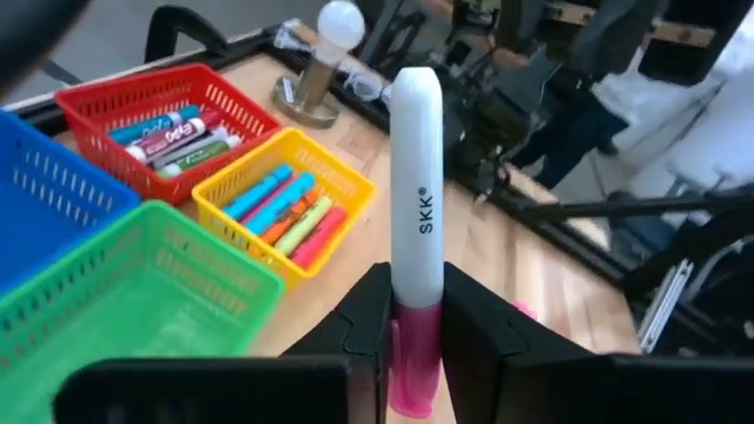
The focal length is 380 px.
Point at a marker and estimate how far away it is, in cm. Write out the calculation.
Pixel: (415, 177)
Edge pixels: (391, 242), (442, 242)
Span in the image = 442 − 391 = 51 px
Physical span ≈ 1.1 cm
Depth = focal length × physical span ÷ span in the image = 380 × 1.1 ÷ 51 = 8.2 cm
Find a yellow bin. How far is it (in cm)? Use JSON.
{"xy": [289, 206], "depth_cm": 36.2}
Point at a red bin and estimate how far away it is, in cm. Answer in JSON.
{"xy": [177, 130], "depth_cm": 34.3}
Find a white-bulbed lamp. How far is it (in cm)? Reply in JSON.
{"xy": [336, 34], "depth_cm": 46.2}
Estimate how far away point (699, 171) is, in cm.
326.3
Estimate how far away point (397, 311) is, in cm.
8.7
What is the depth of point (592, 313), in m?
0.558
